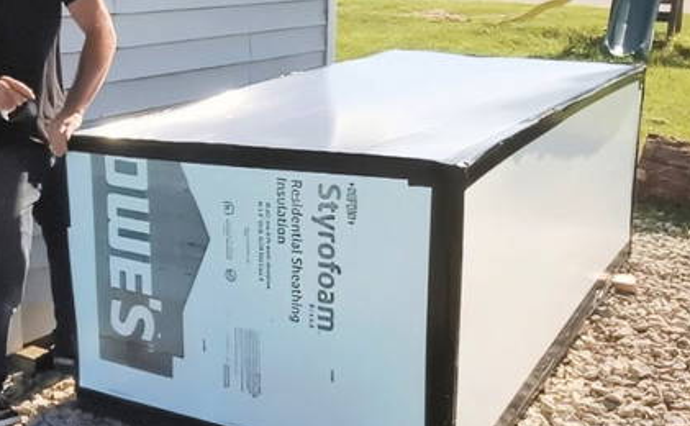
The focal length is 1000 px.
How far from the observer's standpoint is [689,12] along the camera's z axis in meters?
20.0

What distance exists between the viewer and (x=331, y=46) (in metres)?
6.52

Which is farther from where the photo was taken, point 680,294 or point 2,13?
point 680,294

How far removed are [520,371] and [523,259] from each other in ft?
1.39

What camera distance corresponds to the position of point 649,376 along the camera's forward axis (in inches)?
166

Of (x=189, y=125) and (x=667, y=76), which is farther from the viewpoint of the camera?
(x=667, y=76)

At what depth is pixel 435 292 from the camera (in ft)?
9.11

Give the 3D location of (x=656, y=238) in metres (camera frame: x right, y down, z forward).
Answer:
(1.87, 0.15, 6.14)

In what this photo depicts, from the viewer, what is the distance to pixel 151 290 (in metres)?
3.30

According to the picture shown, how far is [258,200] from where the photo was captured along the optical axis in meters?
3.00

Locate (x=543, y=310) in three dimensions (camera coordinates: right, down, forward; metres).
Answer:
(0.74, 0.36, 3.79)

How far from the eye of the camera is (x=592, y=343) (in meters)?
4.54

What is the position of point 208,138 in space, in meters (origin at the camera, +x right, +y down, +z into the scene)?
(-0.43, -0.24, 3.14)

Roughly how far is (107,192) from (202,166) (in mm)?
421

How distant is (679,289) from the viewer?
5269mm

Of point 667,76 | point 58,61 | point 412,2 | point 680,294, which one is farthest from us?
point 412,2

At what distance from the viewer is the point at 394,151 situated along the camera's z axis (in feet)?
9.27

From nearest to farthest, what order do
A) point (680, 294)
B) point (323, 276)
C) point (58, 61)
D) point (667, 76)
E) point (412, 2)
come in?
point (323, 276) → point (58, 61) → point (680, 294) → point (667, 76) → point (412, 2)

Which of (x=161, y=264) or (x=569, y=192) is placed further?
(x=569, y=192)

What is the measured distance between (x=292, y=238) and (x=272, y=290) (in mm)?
193

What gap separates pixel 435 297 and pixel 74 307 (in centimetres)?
143

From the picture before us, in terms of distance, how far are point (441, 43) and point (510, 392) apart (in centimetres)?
1159

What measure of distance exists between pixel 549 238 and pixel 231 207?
51.6 inches
